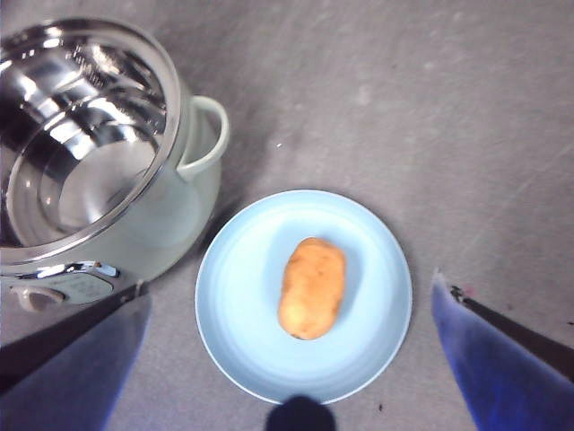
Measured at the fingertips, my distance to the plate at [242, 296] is 27 centimetres.
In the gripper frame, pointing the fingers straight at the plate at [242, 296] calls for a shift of 5 centimetres left and 15 centimetres down.
